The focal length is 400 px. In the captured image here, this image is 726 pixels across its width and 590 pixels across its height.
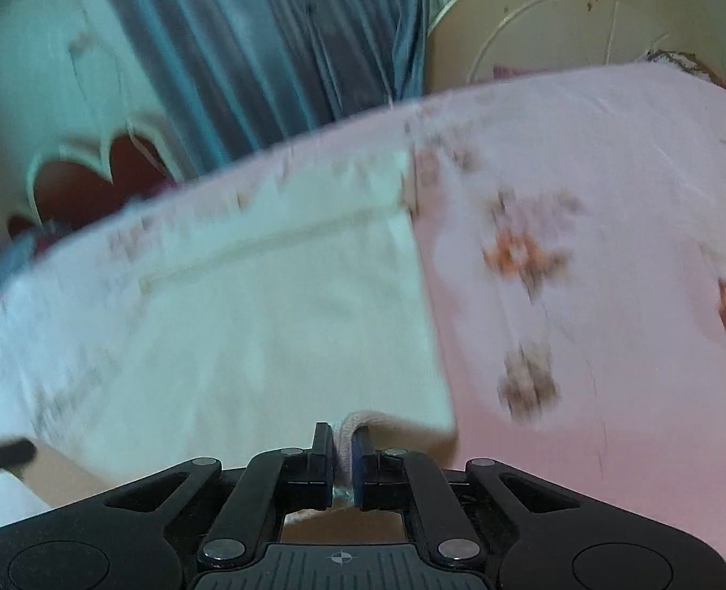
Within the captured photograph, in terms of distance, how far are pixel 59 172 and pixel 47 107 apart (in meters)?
0.40

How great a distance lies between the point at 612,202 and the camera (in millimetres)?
348

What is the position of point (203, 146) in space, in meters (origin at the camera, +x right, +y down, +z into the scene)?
(-0.751, -0.736, 1.731)

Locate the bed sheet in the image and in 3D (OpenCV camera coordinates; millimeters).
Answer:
[610, 208], at (248, -92, 340)

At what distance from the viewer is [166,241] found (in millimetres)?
619

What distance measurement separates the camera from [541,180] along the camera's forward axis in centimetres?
41.3

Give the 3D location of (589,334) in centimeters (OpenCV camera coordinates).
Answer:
(16.0, 2.4, 24.9)

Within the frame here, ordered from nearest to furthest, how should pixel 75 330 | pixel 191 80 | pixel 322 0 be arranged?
pixel 75 330
pixel 322 0
pixel 191 80

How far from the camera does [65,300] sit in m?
0.62

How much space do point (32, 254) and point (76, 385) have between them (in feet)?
6.07

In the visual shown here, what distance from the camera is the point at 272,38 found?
1433 millimetres

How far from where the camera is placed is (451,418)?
23.6 centimetres

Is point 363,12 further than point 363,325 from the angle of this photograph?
Yes

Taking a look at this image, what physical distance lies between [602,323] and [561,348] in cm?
4.1

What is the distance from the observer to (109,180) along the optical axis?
179.1 cm

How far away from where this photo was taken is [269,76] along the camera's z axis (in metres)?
1.56

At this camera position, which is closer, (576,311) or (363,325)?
(576,311)

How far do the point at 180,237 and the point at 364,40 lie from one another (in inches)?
54.35
